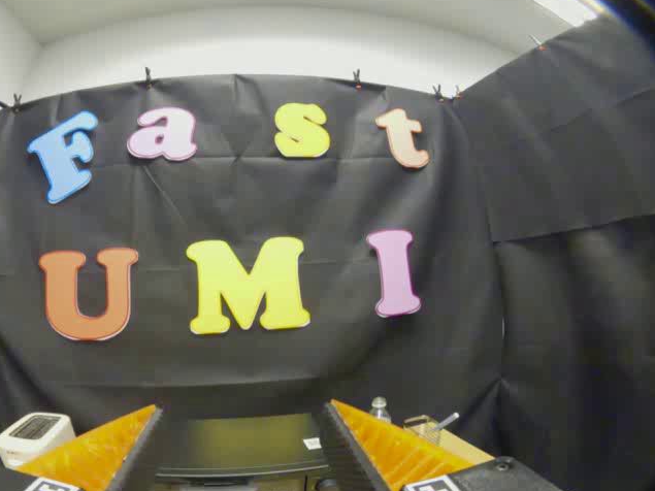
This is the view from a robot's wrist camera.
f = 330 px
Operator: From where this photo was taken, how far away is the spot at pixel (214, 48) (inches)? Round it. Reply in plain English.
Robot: The range from the camera to the spot at pixel (214, 48) is 46 in.
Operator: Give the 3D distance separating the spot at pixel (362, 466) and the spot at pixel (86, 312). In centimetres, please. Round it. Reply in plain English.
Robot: The estimated distance from the spot at pixel (86, 312) to the spot at pixel (362, 466) is 97 cm.
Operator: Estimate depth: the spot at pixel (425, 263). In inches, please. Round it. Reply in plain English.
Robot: From where the picture was taken, the spot at pixel (425, 263) is about 43 in away.
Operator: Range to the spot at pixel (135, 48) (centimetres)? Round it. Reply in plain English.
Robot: From where the picture was taken, the spot at pixel (135, 48) is about 108 cm away.
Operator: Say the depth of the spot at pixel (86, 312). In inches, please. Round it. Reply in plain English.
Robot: In this image, the depth of the spot at pixel (86, 312) is roughly 29 in.
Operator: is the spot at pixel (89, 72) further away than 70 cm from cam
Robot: Yes
